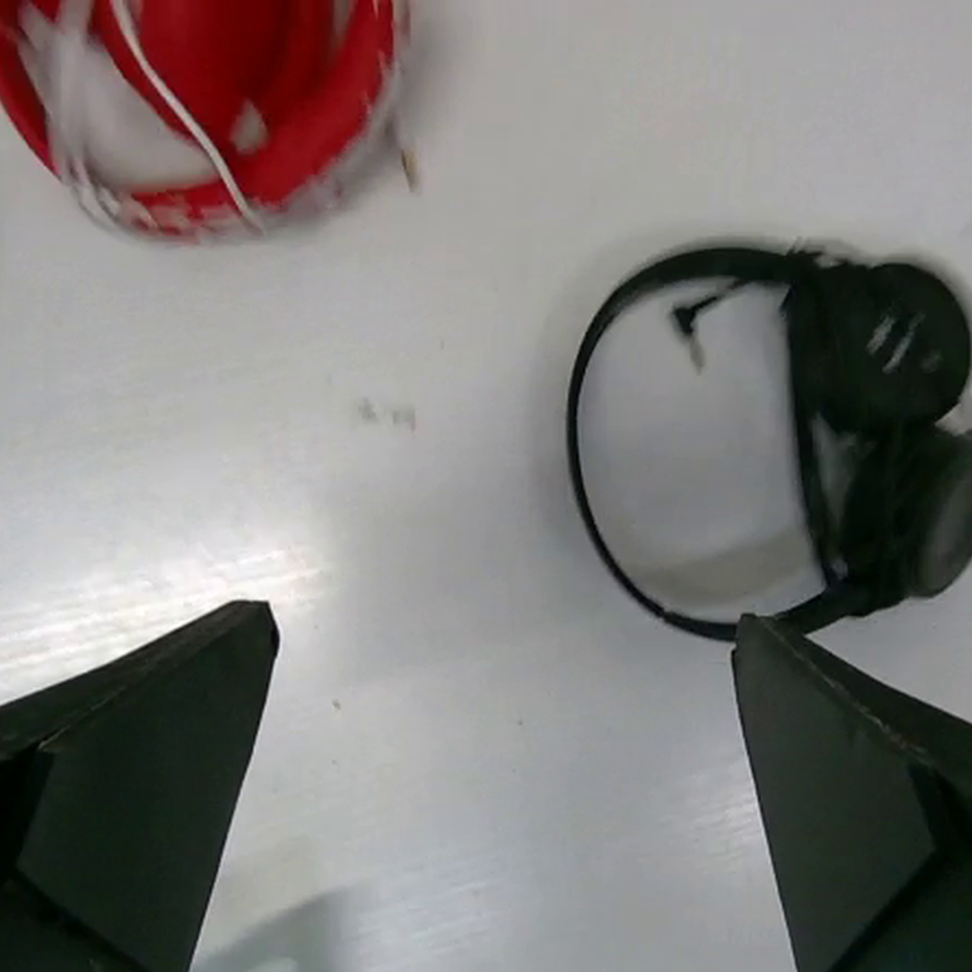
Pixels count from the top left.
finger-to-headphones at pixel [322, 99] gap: 22.2 cm
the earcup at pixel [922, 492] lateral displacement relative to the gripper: right by 14.7 cm
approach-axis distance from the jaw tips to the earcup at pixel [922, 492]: 12.8 cm
